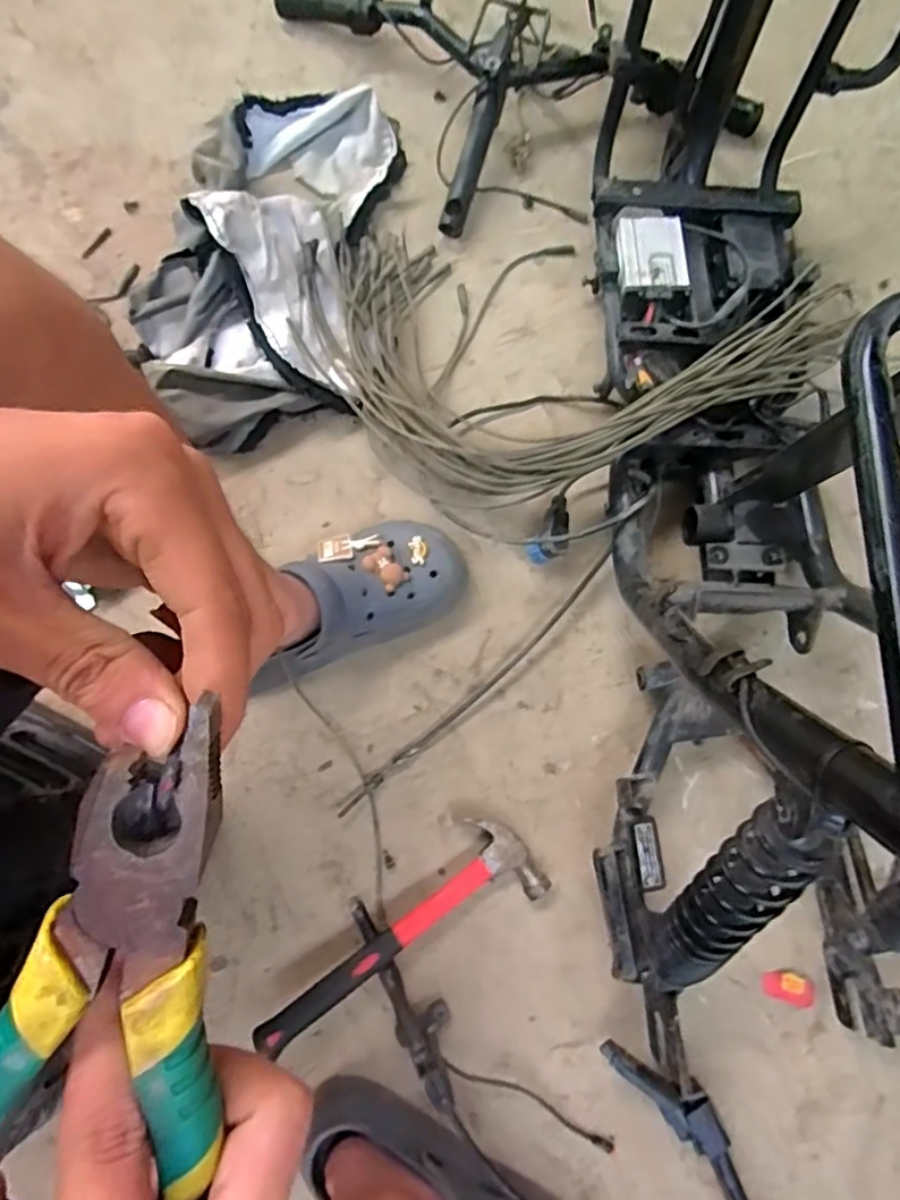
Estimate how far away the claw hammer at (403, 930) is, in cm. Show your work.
Opposite edges: (252, 1038), (536, 865)
Actual size parallel to the image plane ≈ 30.0 cm
Apparent size = √((536 - 252)² + (1038 - 865)²) = 333 px
Focal length ≈ 670 px
Depth = focal length × actual size / apparent size = 670 × 30.0 / 333 = 60.4 cm
